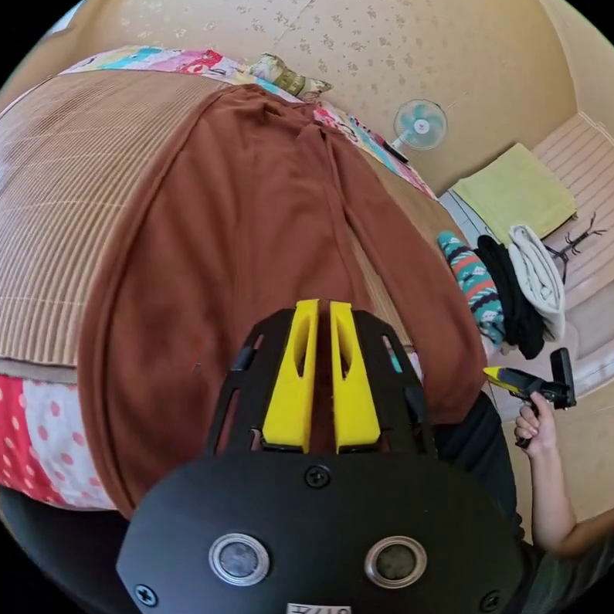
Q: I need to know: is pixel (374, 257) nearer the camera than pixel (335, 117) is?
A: Yes
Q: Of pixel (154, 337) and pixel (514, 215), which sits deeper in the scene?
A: Pixel (514, 215)
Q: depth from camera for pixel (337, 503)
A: 3.9 cm
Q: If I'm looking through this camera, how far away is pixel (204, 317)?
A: 14.1 cm
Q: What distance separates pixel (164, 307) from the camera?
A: 12.7 cm
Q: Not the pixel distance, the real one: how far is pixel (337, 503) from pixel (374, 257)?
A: 29.4 cm
